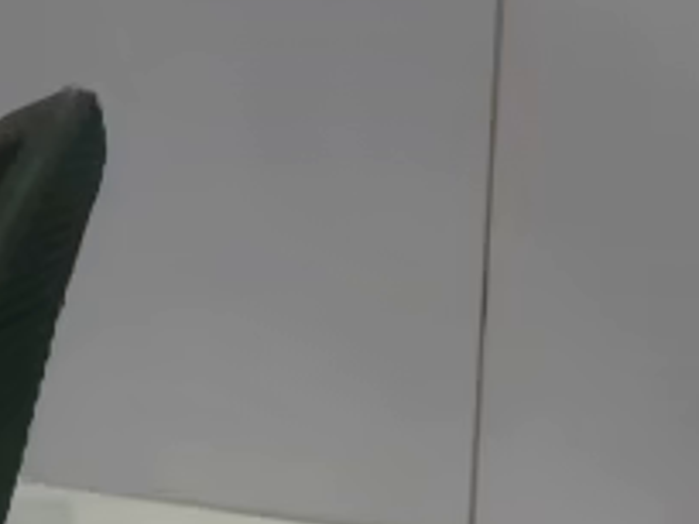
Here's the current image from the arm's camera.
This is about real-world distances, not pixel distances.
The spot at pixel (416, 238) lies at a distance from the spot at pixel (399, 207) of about 24mm.
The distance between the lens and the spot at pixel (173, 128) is 792mm.
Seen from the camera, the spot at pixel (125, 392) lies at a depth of 862mm.
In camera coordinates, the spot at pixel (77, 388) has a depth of 871mm.
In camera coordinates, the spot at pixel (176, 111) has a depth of 787mm.
